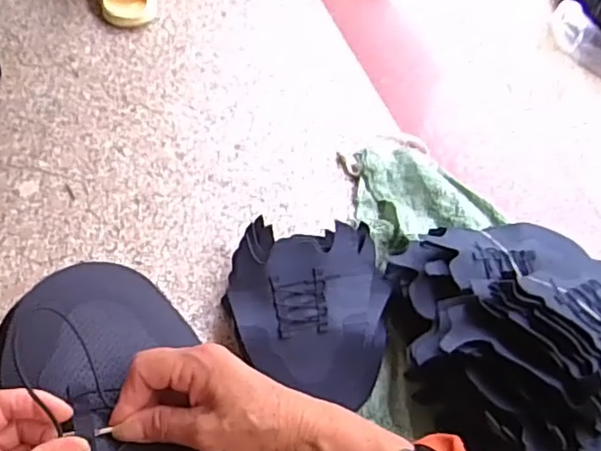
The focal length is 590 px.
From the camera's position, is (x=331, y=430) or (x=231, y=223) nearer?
(x=331, y=430)

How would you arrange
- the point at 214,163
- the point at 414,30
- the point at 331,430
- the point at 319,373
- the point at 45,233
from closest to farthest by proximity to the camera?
the point at 331,430 < the point at 319,373 < the point at 45,233 < the point at 214,163 < the point at 414,30

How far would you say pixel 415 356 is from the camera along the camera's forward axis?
29.20 inches

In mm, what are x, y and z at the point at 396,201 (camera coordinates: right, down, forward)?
(151, -36, 992)

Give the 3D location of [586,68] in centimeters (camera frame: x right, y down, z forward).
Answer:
(55.0, -30.2, 124.7)

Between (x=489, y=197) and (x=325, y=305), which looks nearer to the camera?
(x=325, y=305)

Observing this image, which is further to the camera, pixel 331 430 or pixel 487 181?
pixel 487 181

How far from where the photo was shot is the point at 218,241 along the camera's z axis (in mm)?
942

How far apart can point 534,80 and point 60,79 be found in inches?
35.23

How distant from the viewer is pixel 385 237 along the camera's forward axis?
3.078 feet

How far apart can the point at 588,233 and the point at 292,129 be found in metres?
0.514

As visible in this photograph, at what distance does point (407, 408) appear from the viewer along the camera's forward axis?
814 millimetres

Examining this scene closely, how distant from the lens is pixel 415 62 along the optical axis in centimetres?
117.3

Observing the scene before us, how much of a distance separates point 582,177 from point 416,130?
290mm

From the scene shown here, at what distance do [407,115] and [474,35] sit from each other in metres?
0.235

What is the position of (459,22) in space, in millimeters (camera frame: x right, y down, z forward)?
(306, -395, 1237)

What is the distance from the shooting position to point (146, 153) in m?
1.019

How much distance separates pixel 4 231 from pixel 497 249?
0.760 metres

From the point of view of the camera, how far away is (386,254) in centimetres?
92.7

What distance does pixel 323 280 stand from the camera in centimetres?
82.2

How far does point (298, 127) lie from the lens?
1.080m

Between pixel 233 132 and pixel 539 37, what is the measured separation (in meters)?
0.653

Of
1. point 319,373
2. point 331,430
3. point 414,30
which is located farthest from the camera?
point 414,30
